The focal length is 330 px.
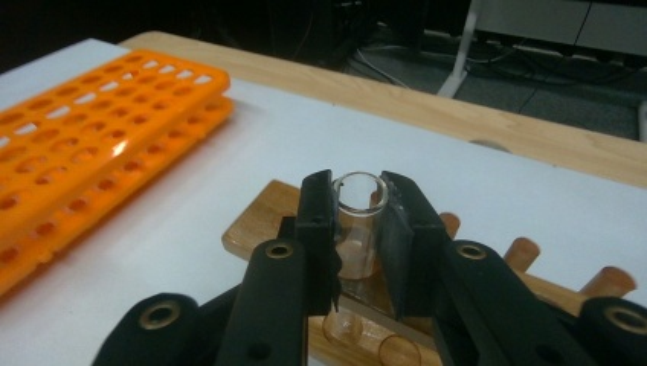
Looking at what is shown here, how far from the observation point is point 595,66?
5.322 feet

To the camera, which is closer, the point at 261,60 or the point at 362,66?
the point at 261,60

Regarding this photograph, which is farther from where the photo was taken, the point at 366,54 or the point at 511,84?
the point at 366,54

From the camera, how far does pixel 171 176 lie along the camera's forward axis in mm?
268

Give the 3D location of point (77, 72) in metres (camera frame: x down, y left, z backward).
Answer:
(-0.137, 0.302, -0.405)

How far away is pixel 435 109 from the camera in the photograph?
1.176 feet

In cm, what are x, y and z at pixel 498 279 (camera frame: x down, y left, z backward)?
(1.8, -3.3, -6.2)

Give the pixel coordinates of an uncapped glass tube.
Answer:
[359, 221]

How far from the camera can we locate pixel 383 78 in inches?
64.35

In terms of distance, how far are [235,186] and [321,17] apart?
1.368 meters

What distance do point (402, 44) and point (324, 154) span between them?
183.7cm

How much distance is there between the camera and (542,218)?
0.747 ft

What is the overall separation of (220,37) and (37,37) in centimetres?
66.3

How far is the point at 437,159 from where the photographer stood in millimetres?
273

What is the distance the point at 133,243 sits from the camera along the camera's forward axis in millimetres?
223

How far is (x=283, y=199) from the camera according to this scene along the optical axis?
0.434 ft

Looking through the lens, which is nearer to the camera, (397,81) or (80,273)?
(80,273)

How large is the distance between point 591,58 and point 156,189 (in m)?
2.102
